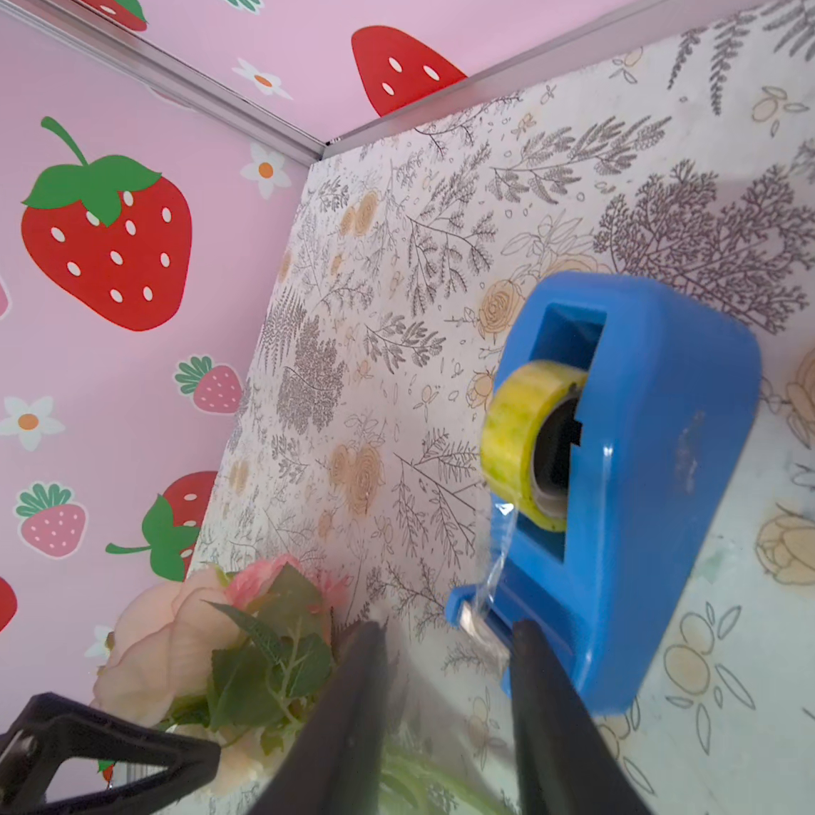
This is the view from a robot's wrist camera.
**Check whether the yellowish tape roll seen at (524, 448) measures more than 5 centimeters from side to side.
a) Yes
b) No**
b

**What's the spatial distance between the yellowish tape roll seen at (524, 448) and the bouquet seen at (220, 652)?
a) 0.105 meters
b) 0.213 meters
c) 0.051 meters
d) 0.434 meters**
b

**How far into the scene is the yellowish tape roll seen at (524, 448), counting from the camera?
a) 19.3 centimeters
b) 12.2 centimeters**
b

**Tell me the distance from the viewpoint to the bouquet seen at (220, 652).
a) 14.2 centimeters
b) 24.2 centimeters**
b

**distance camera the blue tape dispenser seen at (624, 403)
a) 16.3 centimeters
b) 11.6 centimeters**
b

